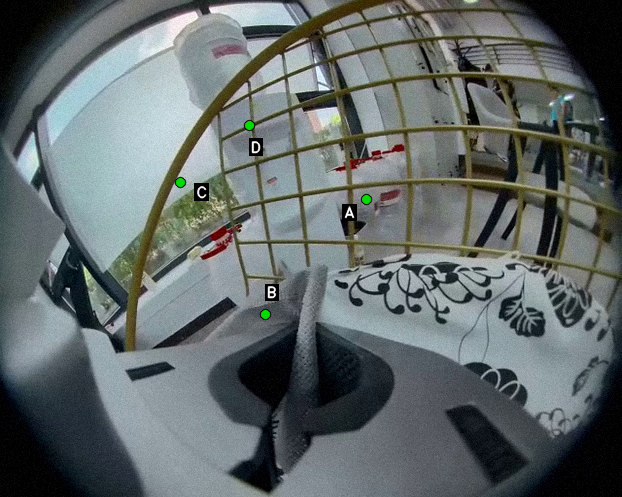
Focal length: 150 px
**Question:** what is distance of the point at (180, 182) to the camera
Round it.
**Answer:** Roughly 30in.

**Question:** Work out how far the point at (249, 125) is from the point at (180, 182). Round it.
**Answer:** Roughly 44in.

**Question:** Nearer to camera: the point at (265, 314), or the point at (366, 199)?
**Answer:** The point at (265, 314).

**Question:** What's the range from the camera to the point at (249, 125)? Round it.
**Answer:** Roughly 4in.

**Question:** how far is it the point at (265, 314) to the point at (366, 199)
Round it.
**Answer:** Roughly 34in.

